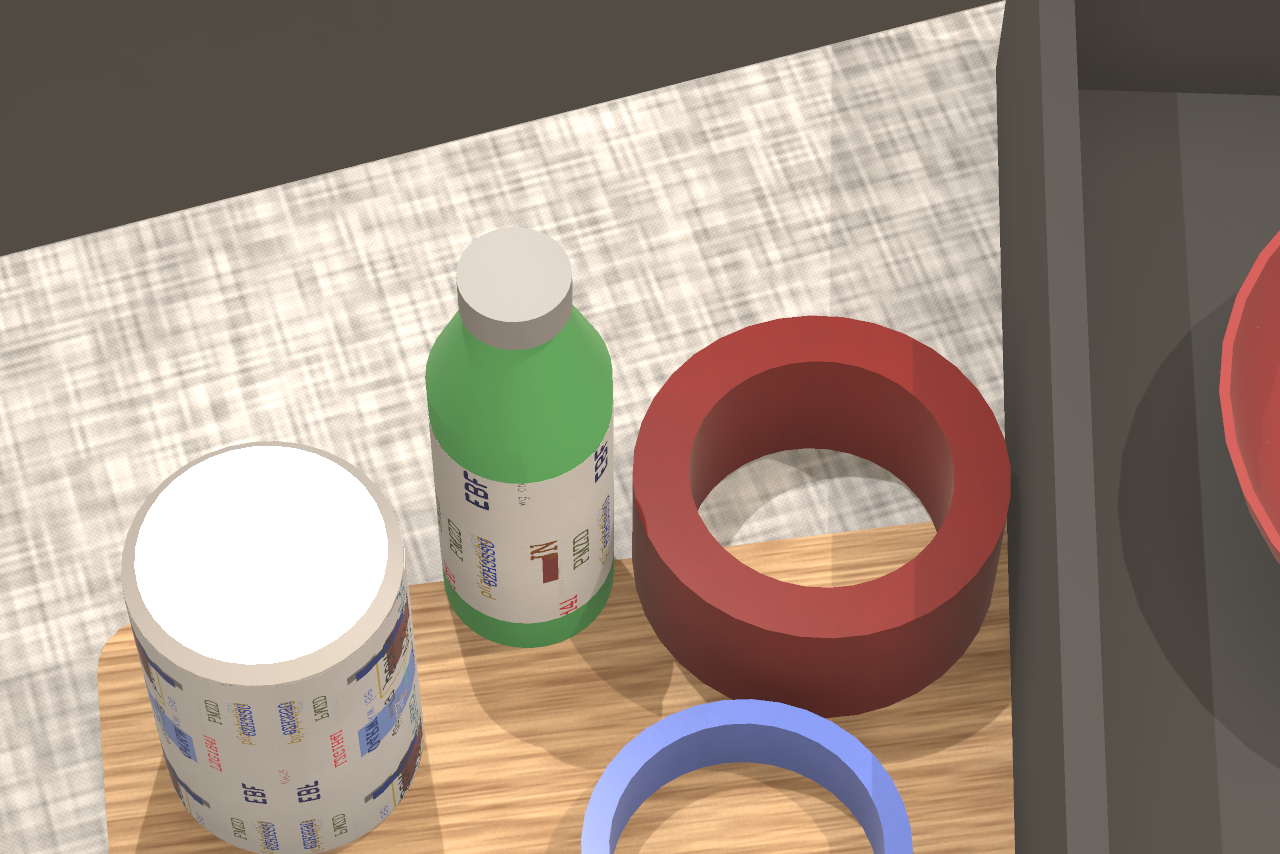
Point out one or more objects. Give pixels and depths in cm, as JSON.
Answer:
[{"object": "can", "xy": [277, 645], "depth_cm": 87.6}]

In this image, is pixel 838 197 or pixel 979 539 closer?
pixel 979 539

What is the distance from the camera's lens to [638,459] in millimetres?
979

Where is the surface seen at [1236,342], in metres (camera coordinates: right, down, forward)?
(0.172, -0.024, 0.986)

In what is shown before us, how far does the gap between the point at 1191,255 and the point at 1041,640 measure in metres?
0.206

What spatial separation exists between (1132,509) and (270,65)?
1168 mm

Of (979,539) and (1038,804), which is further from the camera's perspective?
(979,539)

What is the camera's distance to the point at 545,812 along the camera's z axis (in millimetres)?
972

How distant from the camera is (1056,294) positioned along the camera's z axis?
3.028 feet

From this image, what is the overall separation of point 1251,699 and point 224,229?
0.353 meters

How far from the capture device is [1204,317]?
1.060 metres

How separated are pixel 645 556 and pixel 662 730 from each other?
52 millimetres

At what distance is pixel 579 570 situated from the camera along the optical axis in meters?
0.973

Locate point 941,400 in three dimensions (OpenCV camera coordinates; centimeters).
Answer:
(8.7, -0.8, 99.0)

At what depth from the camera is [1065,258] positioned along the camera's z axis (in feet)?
3.049

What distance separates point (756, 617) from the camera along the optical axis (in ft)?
3.122

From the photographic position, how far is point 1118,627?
100.2cm

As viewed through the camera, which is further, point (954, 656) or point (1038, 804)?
point (954, 656)
